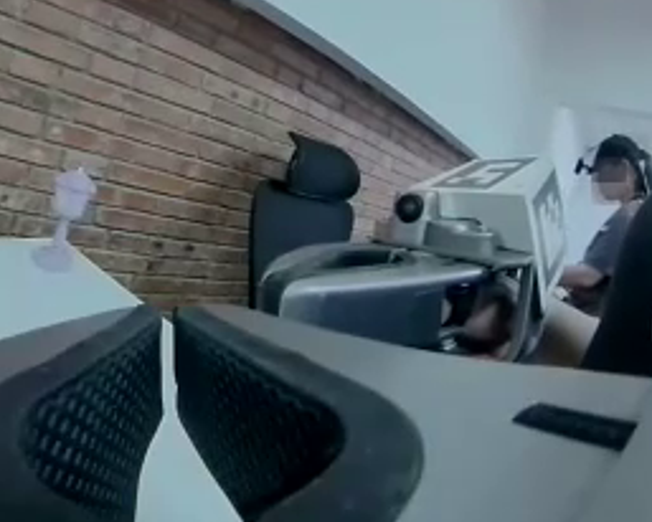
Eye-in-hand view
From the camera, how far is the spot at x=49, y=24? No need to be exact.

0.52 m.

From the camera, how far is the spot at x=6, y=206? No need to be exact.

0.63 m.

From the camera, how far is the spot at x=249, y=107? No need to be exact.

1.02 m.

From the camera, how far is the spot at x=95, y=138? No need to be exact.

0.72 m.

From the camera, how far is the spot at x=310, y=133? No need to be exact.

1.26 m.

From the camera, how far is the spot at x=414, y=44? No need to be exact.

1.34 m.

